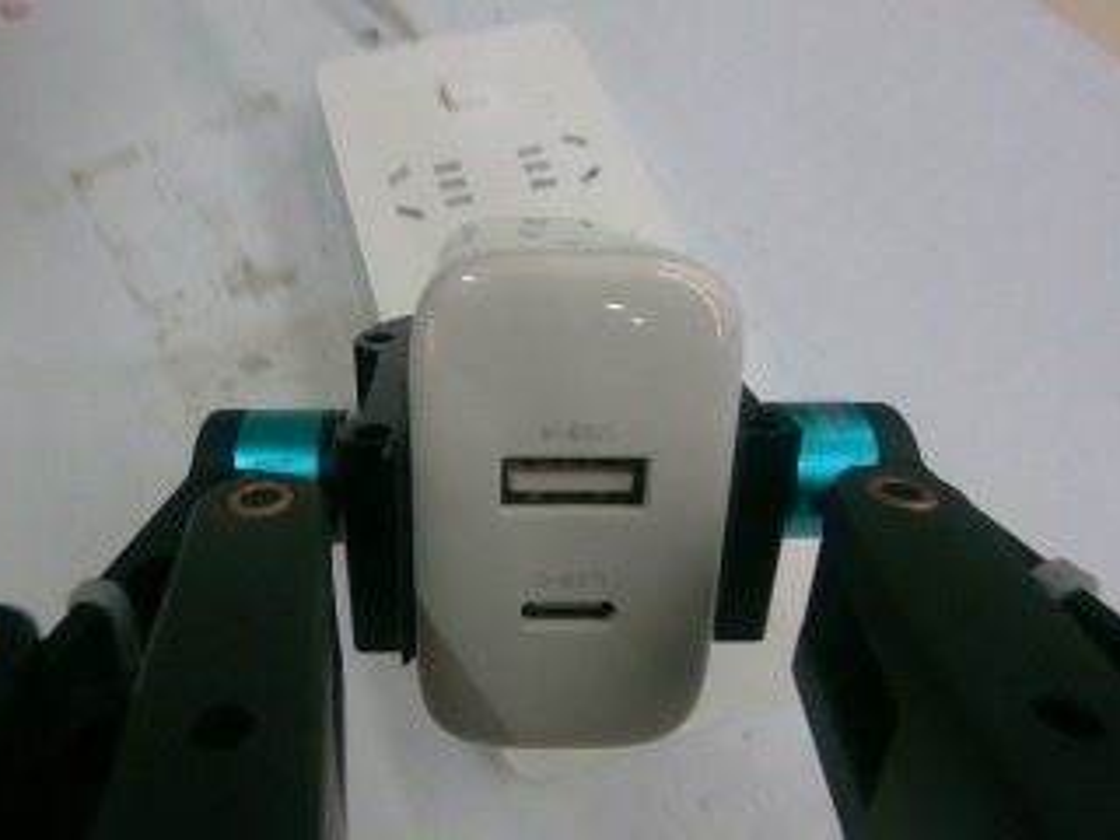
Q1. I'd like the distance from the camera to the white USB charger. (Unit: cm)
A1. 8 centimeters

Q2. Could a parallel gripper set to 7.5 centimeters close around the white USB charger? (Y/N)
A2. Y

